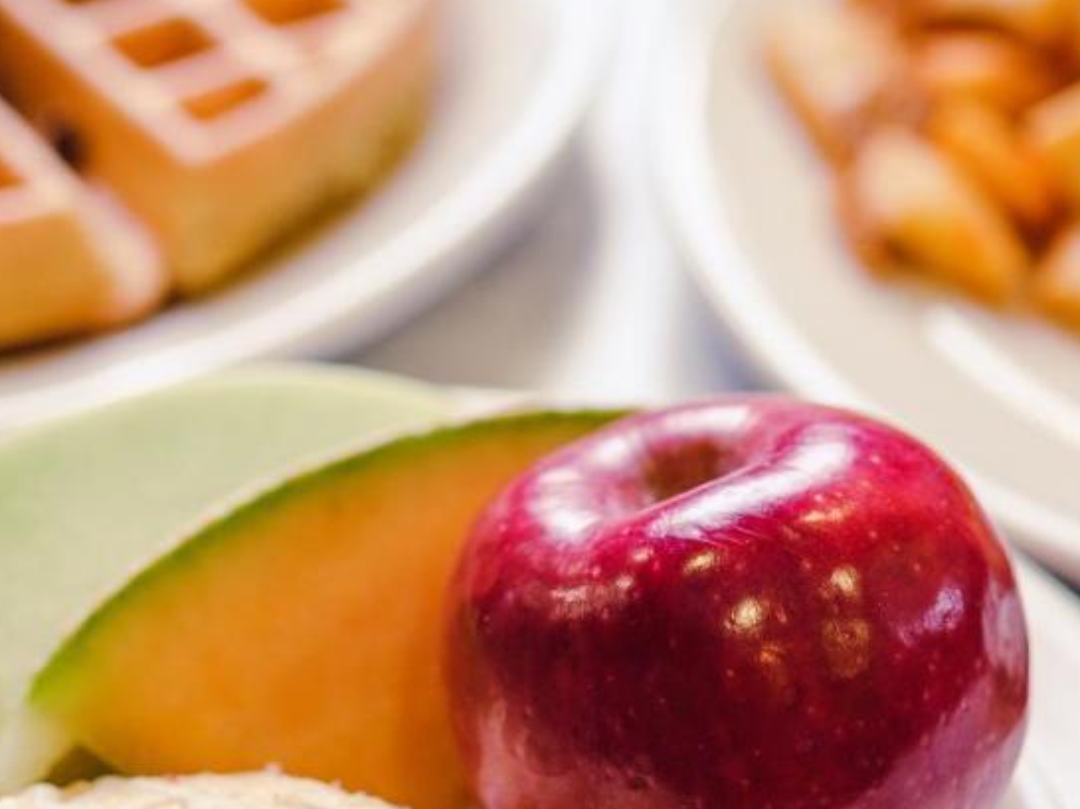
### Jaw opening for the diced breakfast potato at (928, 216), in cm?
approximately 1.8 cm

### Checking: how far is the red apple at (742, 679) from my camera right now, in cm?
approximately 53.5 cm

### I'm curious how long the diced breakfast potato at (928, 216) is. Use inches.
approximately 1.3 in

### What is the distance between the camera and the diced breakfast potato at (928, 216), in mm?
approximately 700 mm

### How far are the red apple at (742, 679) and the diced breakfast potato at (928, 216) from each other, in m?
approximately 0.179 m

